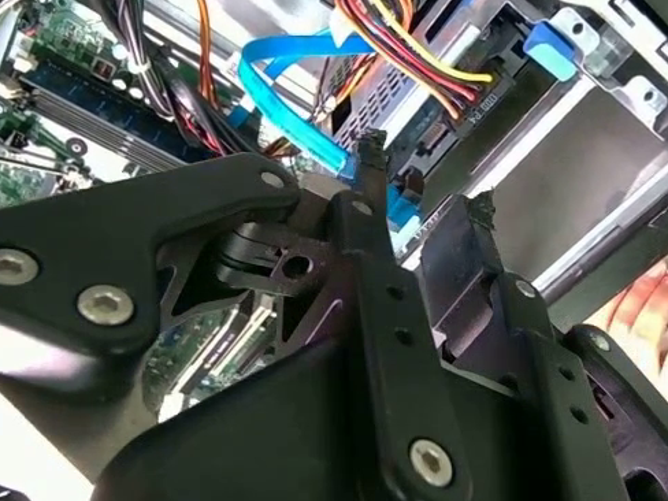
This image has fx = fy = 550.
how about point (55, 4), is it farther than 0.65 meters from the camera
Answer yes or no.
No
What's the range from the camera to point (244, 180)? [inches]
Looks like 4.1 inches.
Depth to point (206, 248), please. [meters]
I'd say 0.104 meters.
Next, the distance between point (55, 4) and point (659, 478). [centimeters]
Estimated: 31.9 centimeters.
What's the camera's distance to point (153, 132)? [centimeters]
Somewhere near 30.3 centimeters.
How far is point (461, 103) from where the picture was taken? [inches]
Estimated at 6.5 inches.
